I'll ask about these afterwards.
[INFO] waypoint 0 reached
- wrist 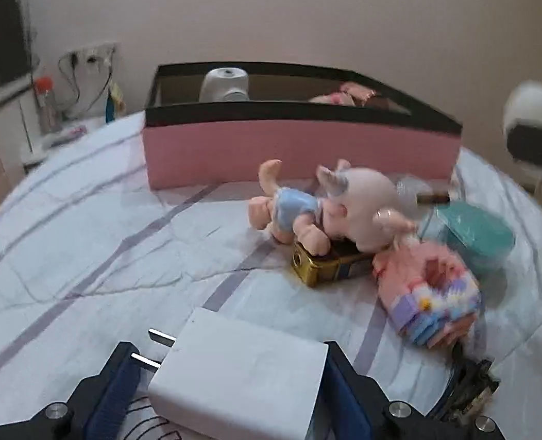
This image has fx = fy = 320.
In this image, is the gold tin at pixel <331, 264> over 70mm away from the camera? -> yep
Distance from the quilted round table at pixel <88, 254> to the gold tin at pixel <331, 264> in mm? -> Somewhere around 124mm.
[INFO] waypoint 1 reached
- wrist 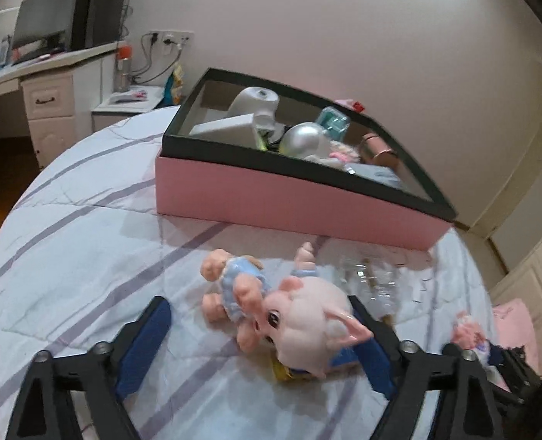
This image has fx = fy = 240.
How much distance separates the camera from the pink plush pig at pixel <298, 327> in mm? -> It's roughly 83mm from the lens.
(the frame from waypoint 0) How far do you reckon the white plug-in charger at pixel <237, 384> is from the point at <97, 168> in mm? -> Best guess: 217mm.
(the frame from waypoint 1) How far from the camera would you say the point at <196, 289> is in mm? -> The depth is 120mm.
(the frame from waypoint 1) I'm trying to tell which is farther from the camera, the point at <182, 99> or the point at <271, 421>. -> Looks like the point at <182, 99>.
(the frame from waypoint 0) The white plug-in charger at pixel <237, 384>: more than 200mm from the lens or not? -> nope
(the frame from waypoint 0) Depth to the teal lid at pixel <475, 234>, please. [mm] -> 152mm or so.
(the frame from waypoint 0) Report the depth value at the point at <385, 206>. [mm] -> 137mm or so.
